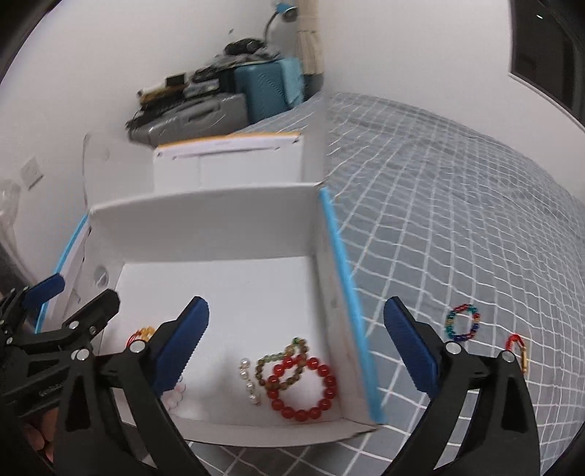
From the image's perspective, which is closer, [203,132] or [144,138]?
[144,138]

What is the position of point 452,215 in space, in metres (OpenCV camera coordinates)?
(0.336, -0.050, 0.409)

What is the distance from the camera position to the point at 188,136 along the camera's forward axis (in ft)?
2.079

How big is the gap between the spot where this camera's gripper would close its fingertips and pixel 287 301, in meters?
0.152

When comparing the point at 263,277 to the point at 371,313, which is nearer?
the point at 371,313

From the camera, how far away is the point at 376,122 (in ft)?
2.527

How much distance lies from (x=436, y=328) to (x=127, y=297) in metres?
0.441

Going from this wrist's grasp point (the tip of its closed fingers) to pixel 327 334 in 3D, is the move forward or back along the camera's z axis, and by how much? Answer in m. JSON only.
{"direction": "forward", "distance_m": 0.114}

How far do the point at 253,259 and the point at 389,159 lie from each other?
494 millimetres

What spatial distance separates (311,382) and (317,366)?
0.020 m

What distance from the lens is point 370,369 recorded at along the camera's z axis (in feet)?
0.386

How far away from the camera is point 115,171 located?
0.281 m

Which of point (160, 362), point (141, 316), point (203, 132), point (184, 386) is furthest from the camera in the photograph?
point (203, 132)

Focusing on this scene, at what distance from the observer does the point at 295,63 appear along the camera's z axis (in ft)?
2.783

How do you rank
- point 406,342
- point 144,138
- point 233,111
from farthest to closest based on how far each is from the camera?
1. point 233,111
2. point 144,138
3. point 406,342

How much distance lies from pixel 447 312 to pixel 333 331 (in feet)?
0.577

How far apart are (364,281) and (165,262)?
299 millimetres

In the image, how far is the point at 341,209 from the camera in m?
0.405

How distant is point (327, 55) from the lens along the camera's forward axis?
894mm

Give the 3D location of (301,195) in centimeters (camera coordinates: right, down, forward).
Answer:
(0.3, -4.8, 24.8)

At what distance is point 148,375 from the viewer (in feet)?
0.177

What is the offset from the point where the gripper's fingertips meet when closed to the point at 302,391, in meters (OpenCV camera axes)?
(0.002, 0.123, 0.068)

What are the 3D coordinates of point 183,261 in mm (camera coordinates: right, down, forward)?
(-174, 34, 309)

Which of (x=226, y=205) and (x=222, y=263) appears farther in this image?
(x=222, y=263)

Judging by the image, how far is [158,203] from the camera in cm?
23.2

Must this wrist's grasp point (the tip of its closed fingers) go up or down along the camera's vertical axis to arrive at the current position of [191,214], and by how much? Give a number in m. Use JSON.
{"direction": "up", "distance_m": 0.066}

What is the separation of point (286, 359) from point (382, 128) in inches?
32.98
